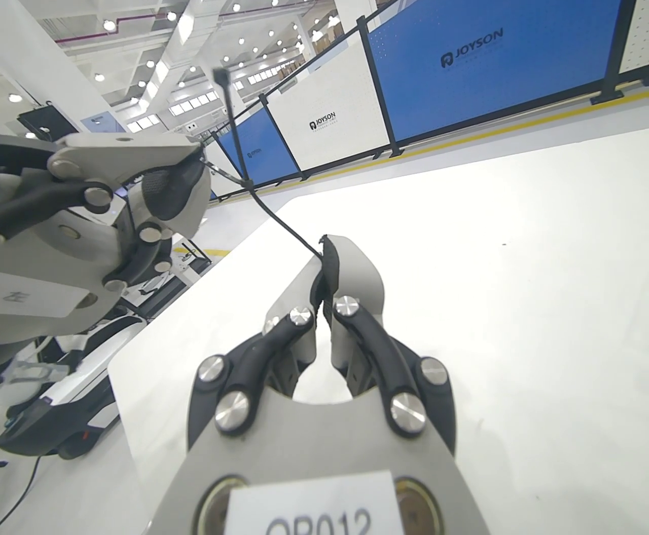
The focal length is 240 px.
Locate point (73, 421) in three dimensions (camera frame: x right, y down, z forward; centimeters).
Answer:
(-128.0, 83.4, 111.0)

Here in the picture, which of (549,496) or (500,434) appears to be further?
(500,434)

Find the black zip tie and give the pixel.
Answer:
[274, 212]

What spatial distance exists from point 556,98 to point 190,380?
252.5 cm

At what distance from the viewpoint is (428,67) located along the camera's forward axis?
5.920 ft

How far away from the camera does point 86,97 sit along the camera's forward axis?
3703 millimetres

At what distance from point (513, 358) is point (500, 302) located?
5.2cm

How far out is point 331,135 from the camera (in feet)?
8.470

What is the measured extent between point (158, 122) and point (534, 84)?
7108 millimetres

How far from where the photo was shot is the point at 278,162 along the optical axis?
3220 mm

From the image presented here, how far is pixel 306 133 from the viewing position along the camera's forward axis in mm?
2704

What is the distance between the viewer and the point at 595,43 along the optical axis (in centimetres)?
132.9

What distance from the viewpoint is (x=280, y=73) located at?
17.320ft

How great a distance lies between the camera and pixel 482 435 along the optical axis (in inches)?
5.75

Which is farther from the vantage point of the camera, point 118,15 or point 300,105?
point 118,15

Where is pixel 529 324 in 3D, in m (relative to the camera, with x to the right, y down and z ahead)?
(0.161, 0.055, 0.182)

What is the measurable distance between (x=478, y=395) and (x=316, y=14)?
26.341 ft

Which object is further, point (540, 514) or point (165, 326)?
point (165, 326)
